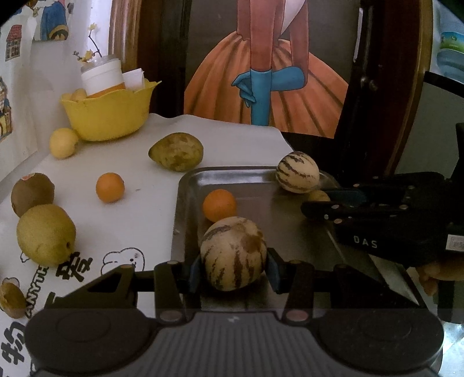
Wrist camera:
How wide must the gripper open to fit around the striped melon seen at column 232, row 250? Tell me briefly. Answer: Just about 4.3 centimetres.
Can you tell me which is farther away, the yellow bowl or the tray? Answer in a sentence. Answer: The yellow bowl is further away.
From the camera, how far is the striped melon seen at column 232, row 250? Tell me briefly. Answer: About 12.9 centimetres.
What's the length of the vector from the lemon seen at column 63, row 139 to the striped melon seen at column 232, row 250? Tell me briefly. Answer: Straight line: 34.9 centimetres.
